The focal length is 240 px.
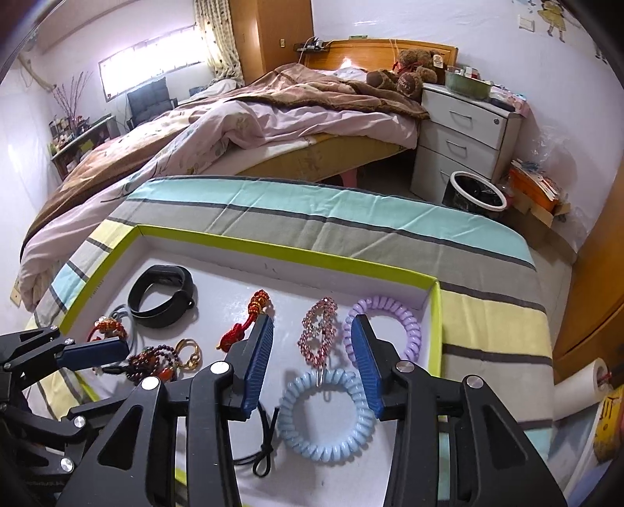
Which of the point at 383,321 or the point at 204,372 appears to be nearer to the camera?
the point at 204,372

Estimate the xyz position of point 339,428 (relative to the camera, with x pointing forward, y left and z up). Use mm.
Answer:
(109, -16, -92)

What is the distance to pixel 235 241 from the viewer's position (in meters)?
0.17

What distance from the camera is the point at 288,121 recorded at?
27.54 inches

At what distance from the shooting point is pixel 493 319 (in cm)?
14.0

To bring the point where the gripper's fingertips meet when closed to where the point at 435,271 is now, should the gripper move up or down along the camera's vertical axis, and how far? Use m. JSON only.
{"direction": "up", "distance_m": 0.029}

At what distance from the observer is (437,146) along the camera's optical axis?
862 mm

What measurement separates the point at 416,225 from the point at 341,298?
11.0 centimetres

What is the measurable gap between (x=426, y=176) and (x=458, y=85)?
0.49 meters

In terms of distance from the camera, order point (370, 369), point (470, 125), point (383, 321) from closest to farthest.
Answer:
point (370, 369) < point (383, 321) < point (470, 125)

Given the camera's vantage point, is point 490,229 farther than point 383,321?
Yes

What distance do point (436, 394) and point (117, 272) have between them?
27.1 cm

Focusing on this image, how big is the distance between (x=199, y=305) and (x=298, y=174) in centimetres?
68.9

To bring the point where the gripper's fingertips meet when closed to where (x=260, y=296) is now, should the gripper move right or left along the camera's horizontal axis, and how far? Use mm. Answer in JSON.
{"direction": "left", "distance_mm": 35}

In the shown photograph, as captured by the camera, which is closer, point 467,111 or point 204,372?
point 204,372

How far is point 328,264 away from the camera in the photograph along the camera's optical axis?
0.515 ft

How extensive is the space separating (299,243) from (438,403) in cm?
16.9

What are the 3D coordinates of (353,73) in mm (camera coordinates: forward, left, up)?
(1198, -286, 1234)

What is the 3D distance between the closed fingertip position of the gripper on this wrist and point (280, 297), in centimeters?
4.8

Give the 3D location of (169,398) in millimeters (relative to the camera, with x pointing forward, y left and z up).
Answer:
(63, 49, -48)

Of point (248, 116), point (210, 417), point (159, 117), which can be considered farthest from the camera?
point (159, 117)

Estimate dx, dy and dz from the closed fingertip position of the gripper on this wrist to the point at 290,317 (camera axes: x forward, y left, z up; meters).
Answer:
(0.030, 0.014, -0.001)

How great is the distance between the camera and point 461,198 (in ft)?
2.23

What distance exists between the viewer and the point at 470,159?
0.76 m

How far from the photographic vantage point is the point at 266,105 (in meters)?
0.69

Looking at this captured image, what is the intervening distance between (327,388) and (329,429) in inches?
1.01

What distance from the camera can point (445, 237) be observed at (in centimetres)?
19.8
